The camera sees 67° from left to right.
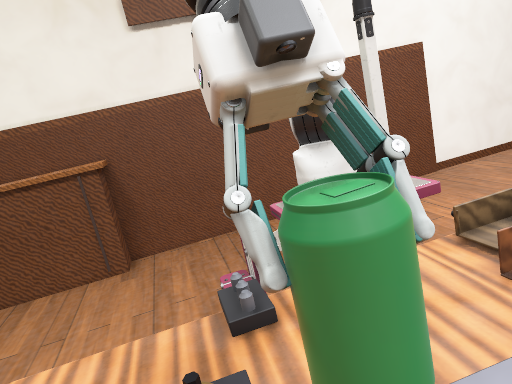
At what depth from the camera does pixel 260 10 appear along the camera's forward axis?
0.20m

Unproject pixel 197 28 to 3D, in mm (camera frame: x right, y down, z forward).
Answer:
(-34, -94, 220)

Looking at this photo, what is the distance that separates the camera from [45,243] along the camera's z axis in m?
2.87

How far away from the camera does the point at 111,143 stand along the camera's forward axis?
309.3cm

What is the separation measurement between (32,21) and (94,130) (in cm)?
88.7

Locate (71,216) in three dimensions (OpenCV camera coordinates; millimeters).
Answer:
(-1389, 184, 2883)

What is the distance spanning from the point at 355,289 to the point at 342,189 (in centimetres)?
4.9

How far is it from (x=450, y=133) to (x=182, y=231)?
2.85m

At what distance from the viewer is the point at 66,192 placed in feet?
9.34

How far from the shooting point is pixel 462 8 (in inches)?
146.24

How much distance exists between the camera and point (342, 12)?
3423 millimetres

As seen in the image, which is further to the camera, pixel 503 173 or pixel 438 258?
pixel 503 173

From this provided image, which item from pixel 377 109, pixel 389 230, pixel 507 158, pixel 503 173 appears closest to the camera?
pixel 389 230

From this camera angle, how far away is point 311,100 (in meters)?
0.24

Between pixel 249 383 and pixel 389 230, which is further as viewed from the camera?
pixel 249 383

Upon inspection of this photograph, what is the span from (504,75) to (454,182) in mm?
1467

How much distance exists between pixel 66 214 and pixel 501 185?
3422 mm

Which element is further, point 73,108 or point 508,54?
point 508,54

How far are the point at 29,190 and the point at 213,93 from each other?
9.957ft

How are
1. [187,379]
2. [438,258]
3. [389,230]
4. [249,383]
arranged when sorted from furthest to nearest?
[438,258] → [249,383] → [187,379] → [389,230]

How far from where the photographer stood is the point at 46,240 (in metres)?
2.87

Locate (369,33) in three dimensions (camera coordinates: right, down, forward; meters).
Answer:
(0.270, -0.377, 0.910)

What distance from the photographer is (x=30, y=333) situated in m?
2.38
